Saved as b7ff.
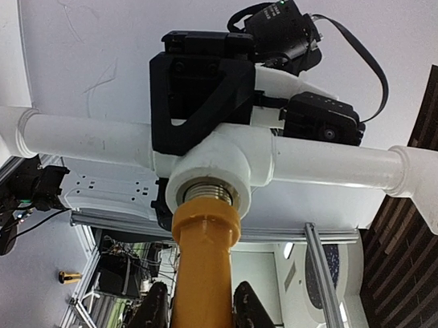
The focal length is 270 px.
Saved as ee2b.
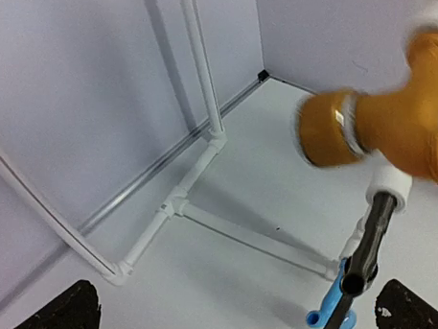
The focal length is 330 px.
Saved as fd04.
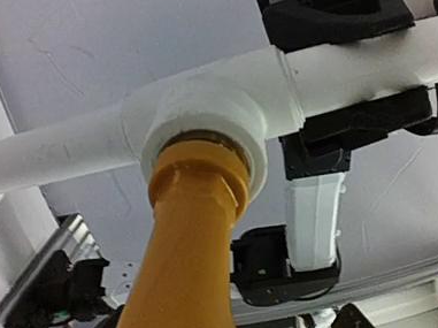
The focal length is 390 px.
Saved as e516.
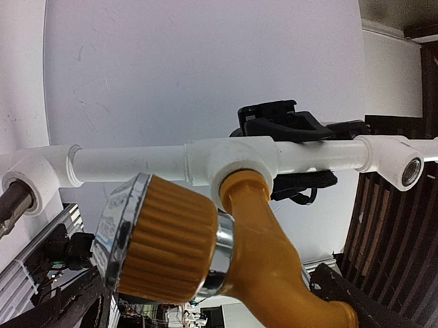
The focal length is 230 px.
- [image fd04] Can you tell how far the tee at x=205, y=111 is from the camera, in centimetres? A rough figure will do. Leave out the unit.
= 11
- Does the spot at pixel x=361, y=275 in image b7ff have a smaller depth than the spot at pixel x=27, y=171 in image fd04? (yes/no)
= no
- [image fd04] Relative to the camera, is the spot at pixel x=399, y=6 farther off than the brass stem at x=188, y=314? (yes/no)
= yes
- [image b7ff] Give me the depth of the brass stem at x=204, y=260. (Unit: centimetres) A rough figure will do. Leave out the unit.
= 8
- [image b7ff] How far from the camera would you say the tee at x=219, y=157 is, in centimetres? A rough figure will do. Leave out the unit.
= 12
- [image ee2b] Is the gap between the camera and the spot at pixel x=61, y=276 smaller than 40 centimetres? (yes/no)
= no
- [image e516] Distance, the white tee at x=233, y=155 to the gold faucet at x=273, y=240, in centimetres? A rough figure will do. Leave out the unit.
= 6
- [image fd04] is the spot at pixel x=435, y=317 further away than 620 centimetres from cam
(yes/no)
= no
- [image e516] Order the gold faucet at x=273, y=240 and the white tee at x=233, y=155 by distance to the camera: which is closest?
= gold faucet
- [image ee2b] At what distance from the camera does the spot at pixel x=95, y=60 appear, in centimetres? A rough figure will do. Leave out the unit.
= 56
